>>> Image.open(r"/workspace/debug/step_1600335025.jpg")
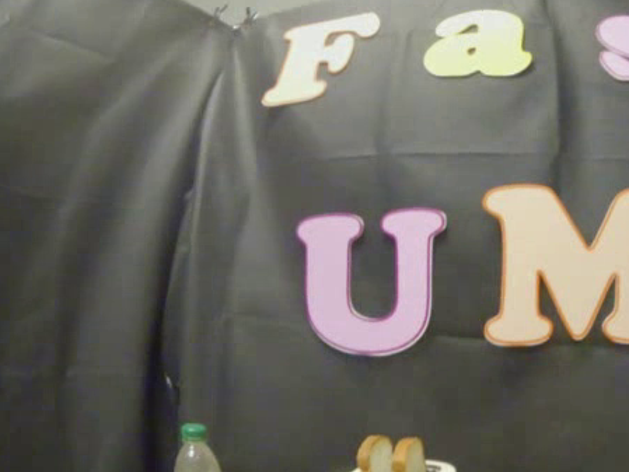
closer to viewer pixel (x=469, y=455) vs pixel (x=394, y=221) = pixel (x=469, y=455)
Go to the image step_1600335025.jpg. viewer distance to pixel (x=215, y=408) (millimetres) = 947
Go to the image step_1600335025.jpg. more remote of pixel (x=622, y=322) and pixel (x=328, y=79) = pixel (x=328, y=79)
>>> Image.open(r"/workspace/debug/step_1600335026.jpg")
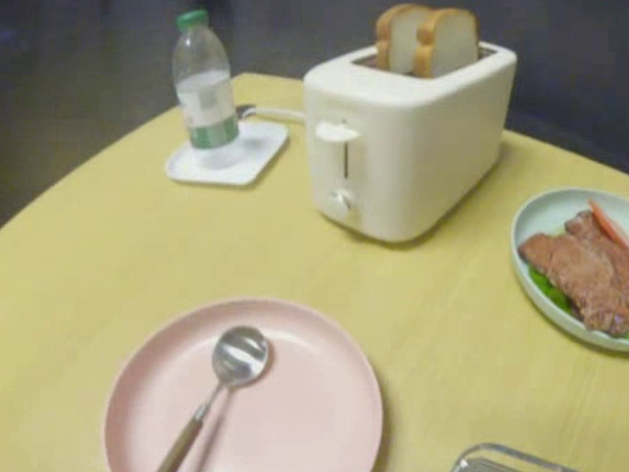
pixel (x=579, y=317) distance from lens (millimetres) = 318
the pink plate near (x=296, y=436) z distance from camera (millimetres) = 301
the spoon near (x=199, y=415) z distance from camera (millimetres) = 301
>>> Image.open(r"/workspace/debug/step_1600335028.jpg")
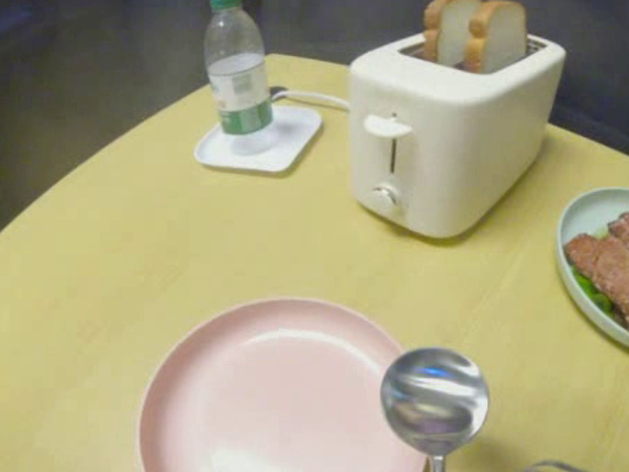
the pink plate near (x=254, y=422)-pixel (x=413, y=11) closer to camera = pink plate near (x=254, y=422)
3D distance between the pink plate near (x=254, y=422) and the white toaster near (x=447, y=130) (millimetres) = 283
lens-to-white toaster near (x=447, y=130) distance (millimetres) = 322
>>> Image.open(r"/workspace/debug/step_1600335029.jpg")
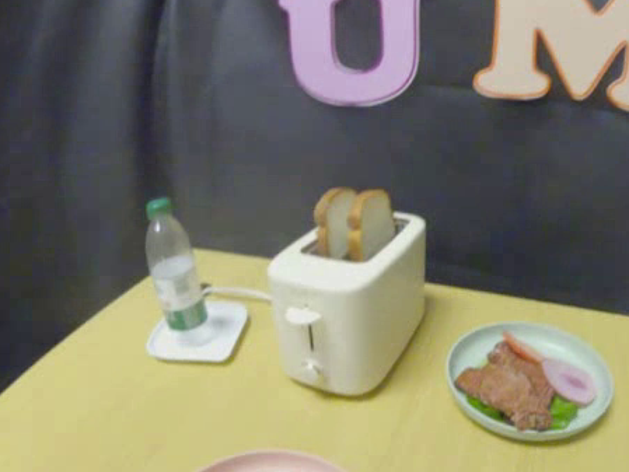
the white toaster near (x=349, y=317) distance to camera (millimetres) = 463
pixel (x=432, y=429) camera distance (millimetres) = 446
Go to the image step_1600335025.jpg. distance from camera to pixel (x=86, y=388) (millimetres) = 926
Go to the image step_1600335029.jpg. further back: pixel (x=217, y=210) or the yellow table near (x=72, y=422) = pixel (x=217, y=210)
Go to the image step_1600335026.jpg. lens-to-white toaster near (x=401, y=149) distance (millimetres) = 353
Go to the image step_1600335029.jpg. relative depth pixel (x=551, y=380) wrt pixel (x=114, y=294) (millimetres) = -691
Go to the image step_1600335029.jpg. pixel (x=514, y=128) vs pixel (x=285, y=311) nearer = pixel (x=285, y=311)
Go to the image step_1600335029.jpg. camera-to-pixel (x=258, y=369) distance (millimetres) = 591
